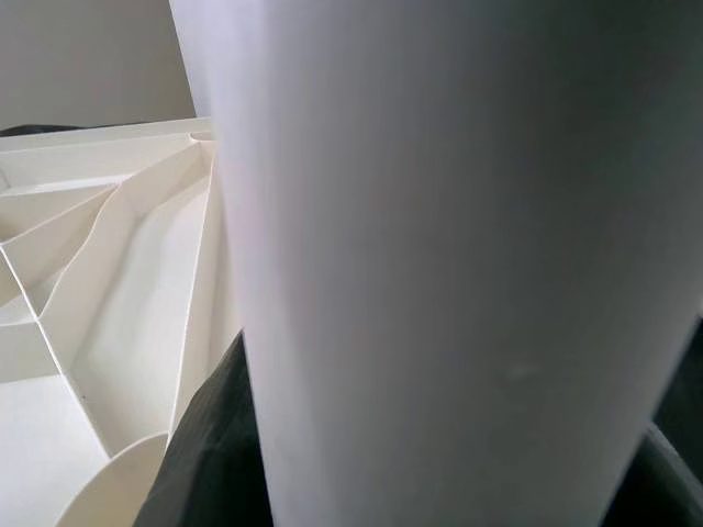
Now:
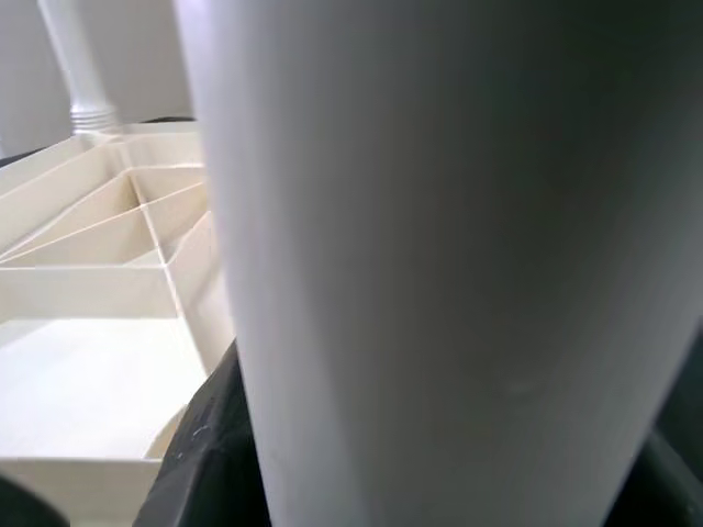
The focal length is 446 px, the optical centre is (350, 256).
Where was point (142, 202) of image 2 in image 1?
[0, 238]
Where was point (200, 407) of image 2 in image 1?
on the gripper
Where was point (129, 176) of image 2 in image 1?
out of view
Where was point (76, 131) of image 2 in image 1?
out of view
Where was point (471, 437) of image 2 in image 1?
out of view
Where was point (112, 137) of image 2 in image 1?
out of view
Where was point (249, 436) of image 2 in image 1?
on the gripper
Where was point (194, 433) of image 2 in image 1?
on the gripper
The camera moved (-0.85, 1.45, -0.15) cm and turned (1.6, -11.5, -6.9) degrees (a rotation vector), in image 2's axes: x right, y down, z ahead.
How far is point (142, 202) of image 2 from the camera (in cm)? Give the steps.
Same point in image 1: (0, 238)
Lens distortion: small
With the camera's turn undone = (0, 238) rotated by (-1.6, 11.5, 6.9) degrees = (130, 220)
Disparity in y = 220 - 202 = 18 px
Pixels from centre = 220 - 256 = -36 px
Depth = (focal length * move down - pixels from centre * move ahead) / disparity = (446 * 1.45 - (-36) * (-0.15)) / 18 = (646.7 - 5.4) / 18 = 641.3 / 18 = 35.6 cm
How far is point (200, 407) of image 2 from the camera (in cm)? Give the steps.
Same point in image 1: it moves with the camera, so can't triangulate
Depth: about 6.5 cm
